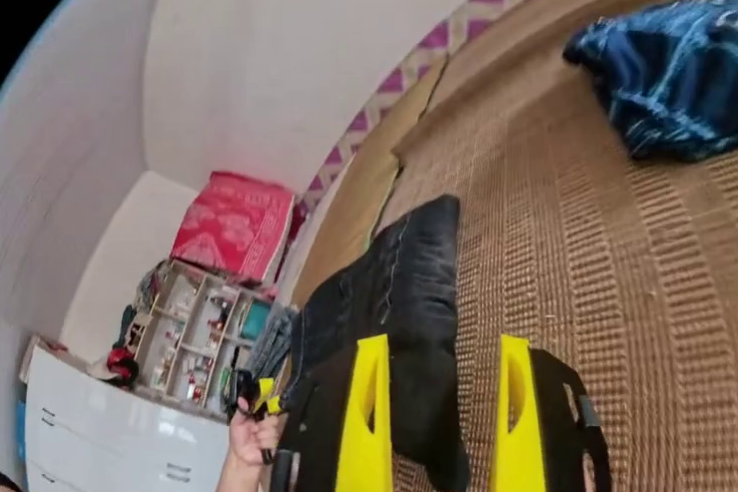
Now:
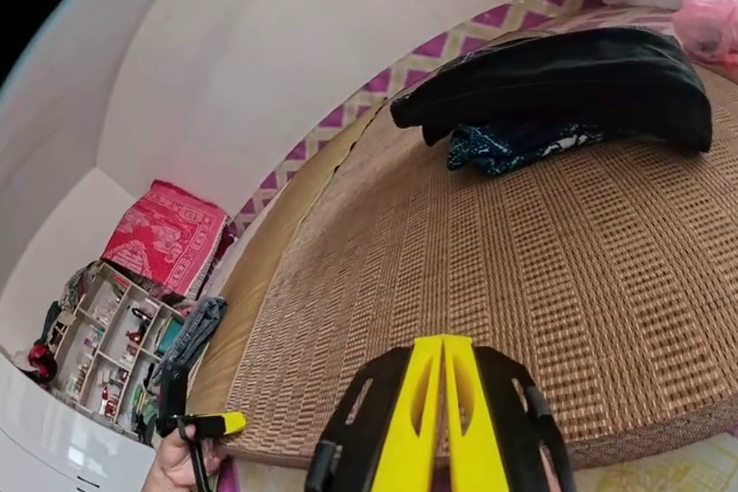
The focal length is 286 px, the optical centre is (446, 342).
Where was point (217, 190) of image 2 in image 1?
[279, 171]
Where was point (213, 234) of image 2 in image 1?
[283, 215]
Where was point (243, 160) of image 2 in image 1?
[301, 138]
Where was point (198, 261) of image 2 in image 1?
[271, 245]
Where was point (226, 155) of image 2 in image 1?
[282, 136]
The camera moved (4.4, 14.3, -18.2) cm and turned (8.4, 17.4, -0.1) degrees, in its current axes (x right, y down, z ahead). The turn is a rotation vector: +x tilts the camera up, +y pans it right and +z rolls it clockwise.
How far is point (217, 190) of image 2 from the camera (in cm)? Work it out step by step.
Same point in image 1: (279, 171)
Lens distortion: too large to triangulate
Depth by eye ≈ 180.7 cm
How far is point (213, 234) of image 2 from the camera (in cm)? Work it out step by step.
Same point in image 1: (283, 215)
Lens distortion: too large to triangulate
Depth by eye ≈ 193.8 cm
